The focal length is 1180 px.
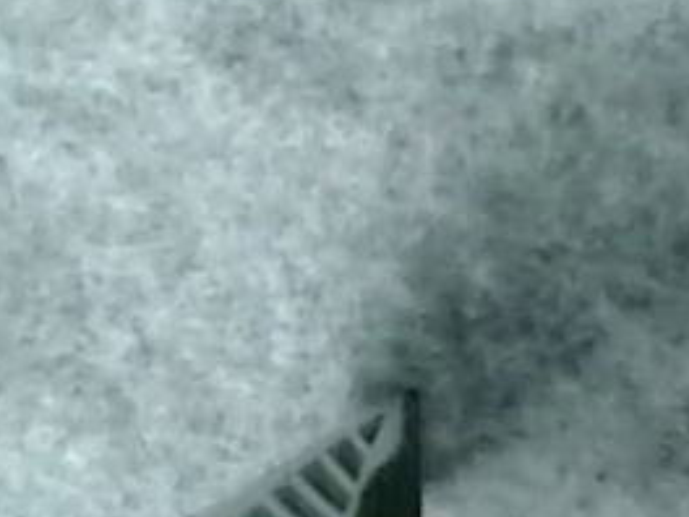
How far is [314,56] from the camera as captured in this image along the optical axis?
0.339 feet

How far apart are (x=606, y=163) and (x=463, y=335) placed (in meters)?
0.02

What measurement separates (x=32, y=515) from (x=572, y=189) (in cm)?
6.3

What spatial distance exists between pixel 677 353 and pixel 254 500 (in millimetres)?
41

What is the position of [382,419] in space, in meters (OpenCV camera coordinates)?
(0.004, 0.015, 0.112)

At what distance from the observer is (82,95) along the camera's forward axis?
0.11m

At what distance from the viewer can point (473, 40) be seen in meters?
0.10

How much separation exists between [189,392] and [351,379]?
1.6cm

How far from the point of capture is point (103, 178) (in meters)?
0.11

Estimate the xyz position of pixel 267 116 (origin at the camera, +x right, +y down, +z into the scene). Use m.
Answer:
(-0.007, -0.013, 0.106)

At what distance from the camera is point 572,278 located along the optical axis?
109mm

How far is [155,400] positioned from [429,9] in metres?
0.05

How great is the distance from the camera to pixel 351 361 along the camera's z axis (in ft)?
0.38

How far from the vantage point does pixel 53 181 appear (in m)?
0.11

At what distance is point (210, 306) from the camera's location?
0.11 m

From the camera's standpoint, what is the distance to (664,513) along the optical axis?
11.8 centimetres

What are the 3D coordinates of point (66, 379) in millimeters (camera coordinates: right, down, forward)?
(-26, 11, 119)
